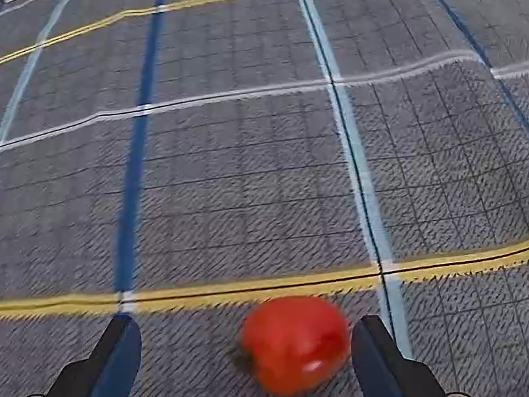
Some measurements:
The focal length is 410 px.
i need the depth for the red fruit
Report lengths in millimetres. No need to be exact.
108 millimeters.
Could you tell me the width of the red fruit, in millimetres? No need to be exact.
30 millimeters.
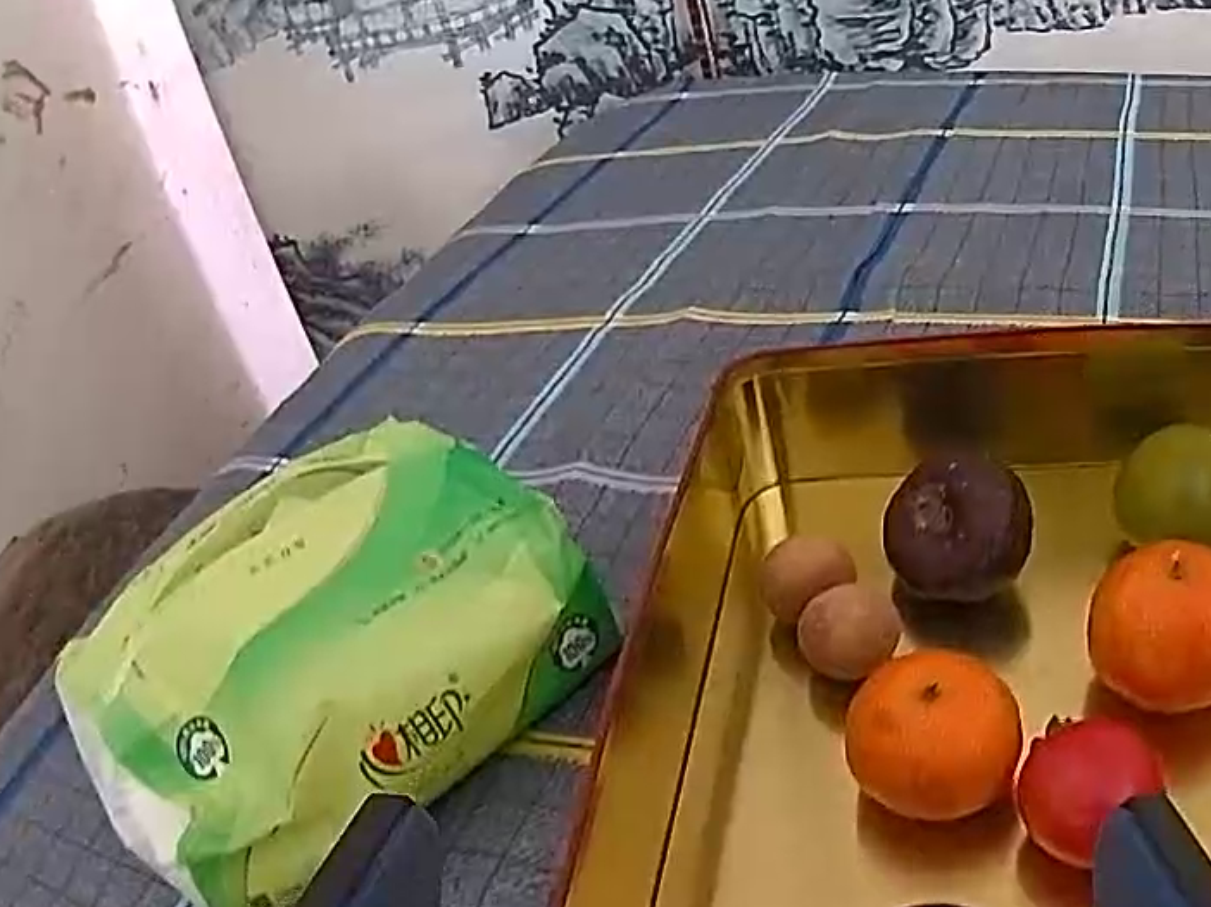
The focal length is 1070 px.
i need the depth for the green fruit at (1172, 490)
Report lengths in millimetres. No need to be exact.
258 millimeters.
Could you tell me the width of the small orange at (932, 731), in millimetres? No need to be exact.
37 millimeters.
